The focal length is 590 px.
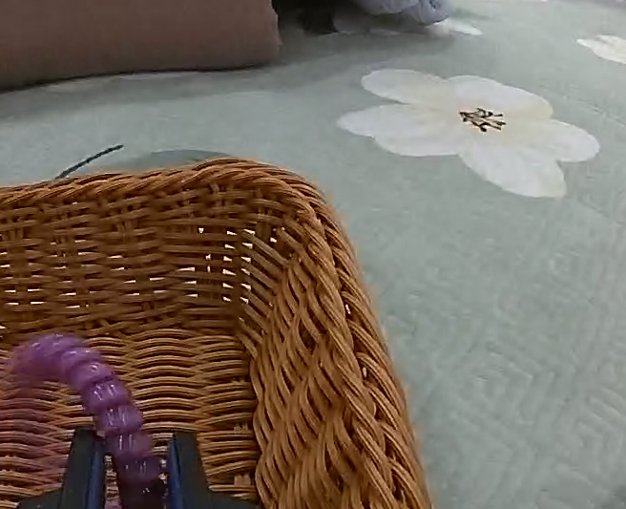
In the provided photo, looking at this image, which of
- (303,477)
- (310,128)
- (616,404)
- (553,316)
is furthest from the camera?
(310,128)

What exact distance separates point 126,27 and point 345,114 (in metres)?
0.202

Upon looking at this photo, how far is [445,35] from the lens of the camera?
591mm

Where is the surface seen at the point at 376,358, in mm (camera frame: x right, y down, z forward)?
(16, 25, 142)

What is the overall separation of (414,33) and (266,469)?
1.752ft

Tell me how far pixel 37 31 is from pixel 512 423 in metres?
0.456

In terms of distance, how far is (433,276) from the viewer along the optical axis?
10.57 inches

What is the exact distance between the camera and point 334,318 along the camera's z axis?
0.502 feet

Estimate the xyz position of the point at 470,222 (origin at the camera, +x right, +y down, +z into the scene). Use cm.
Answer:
(8.6, -1.8, 30.7)

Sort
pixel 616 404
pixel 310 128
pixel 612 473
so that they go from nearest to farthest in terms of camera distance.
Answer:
pixel 612 473, pixel 616 404, pixel 310 128

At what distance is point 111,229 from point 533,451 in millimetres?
177

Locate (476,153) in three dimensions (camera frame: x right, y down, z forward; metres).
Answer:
(0.110, -0.065, 0.371)

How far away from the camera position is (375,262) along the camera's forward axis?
0.904 feet

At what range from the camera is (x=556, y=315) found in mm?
251

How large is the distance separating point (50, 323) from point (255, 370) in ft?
0.278

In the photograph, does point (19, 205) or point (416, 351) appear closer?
point (19, 205)

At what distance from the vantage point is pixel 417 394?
21.3 centimetres

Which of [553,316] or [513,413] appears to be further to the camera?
[553,316]

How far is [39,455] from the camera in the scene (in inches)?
6.55

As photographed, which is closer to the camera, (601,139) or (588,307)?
(588,307)

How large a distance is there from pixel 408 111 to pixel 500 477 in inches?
11.50

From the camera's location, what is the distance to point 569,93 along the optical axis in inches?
18.90

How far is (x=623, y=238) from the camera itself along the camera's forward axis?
0.303m
